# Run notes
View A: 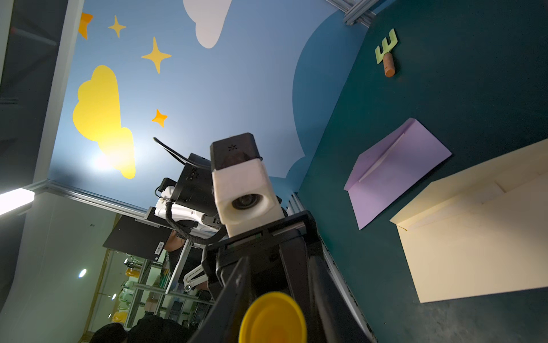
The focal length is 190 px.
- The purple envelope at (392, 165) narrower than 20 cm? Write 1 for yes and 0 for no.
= 1
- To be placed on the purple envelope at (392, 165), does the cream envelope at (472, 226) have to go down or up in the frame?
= up
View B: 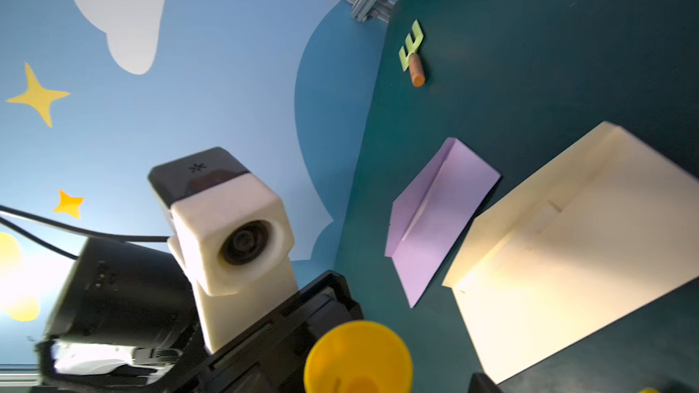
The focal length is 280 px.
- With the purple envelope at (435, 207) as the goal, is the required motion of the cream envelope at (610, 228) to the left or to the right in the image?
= left
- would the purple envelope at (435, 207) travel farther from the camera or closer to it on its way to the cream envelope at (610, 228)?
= closer
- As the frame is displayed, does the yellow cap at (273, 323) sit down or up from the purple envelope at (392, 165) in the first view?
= down
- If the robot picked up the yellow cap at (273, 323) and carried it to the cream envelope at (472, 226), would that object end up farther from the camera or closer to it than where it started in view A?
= farther
